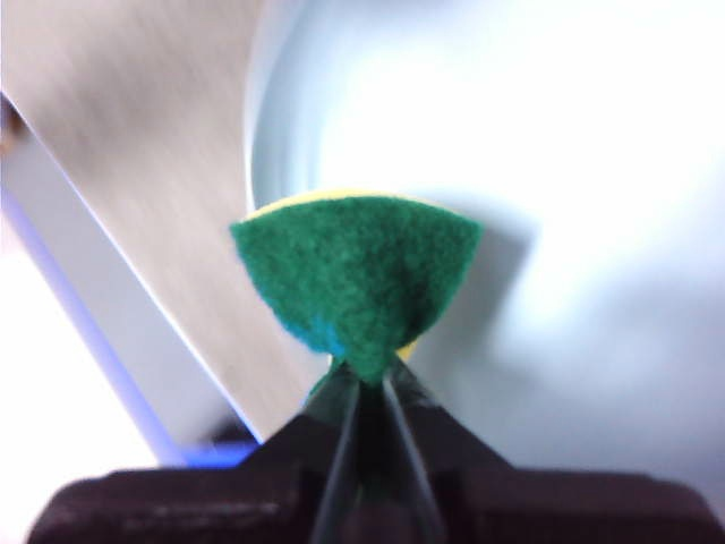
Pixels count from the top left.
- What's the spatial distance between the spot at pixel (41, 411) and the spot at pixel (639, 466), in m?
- 0.307 m
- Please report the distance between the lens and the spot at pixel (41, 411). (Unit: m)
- 0.291 m
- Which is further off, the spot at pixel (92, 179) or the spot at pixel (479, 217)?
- The spot at pixel (92, 179)
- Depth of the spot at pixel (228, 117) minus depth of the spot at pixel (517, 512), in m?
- 0.242 m
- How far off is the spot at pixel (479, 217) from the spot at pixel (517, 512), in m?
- 0.195 m
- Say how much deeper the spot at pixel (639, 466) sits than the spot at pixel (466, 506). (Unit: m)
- 0.153 m
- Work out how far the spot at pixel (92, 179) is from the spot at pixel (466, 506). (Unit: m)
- 0.325 m
